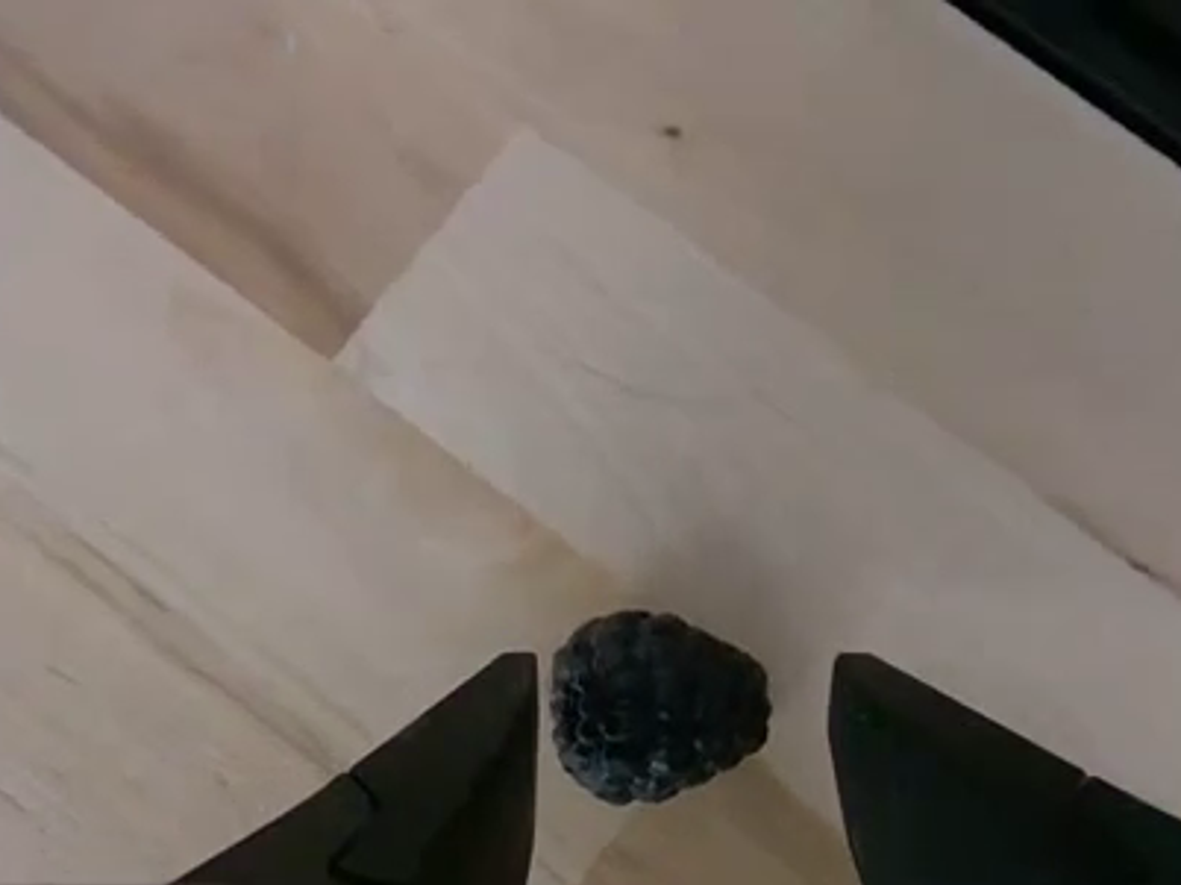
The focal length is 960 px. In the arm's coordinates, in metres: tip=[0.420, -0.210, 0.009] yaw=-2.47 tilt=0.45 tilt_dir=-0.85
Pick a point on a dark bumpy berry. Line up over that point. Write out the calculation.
Dark bumpy berry: pixel (656, 695)
Where the gripper would land: (701, 703)
Gap right in the picture ~ -0.005 m
Gap up in the picture ~ 0.000 m
Picture right, in the arm's axes = (cos(yaw), sin(yaw)) = (cos(-2.47), sin(-2.47)) = (-0.783, -0.622)
Picture up, in the arm's axes = (-sin(yaw), cos(yaw)) = (0.622, -0.783)
Move = gap right * picture right + gap up * picture up = -0.005 * (-0.783, -0.622) + 0.000 * (0.622, -0.783) = (0.004, 0.003) m
Target = tip + move = (0.420, -0.210) + (0.004, 0.003) = (0.424, -0.207) m
Distance to move = sqrt(0.004**2 + 0.003**2) = 0.005 m
Lined up before moving (within 0.02 m)? 0.005 < 0.02, so yes
